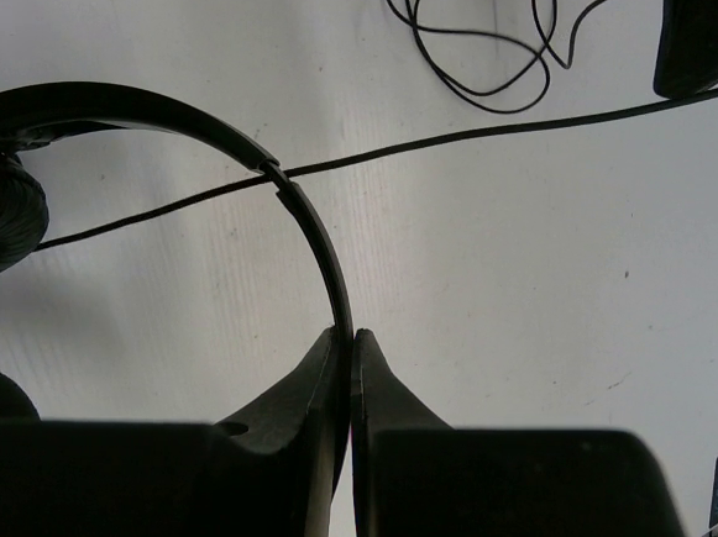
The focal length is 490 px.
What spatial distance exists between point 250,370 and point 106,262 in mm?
107

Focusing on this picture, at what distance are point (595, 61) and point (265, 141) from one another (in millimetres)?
278

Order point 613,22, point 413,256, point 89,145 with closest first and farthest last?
point 89,145 < point 413,256 < point 613,22

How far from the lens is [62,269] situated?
25.7 cm

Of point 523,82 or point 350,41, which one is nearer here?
point 350,41

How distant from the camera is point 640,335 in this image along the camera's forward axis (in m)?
0.47

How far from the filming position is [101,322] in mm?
269

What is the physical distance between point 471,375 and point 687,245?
280 mm

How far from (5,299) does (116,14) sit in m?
0.16

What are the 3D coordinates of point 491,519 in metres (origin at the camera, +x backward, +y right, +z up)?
(-0.031, 0.009, -0.016)

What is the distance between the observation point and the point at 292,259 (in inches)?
12.18

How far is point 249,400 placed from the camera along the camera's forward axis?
1.027 ft

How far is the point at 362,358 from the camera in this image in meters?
0.11

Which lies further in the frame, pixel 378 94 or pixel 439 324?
pixel 439 324

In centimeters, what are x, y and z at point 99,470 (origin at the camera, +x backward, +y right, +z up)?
(-3.3, -1.8, -1.4)

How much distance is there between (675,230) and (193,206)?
0.45m

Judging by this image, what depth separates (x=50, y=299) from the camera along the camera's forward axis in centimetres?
25.7

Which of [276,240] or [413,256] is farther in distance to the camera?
[413,256]

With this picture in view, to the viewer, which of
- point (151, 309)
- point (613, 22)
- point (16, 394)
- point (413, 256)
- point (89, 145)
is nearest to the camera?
point (16, 394)

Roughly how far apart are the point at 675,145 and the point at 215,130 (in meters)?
0.47

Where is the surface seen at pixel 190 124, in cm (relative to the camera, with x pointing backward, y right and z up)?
(-12.5, -4.3, 3.7)

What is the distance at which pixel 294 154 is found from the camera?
29.9cm

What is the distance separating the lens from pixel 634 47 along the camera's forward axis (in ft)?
1.32
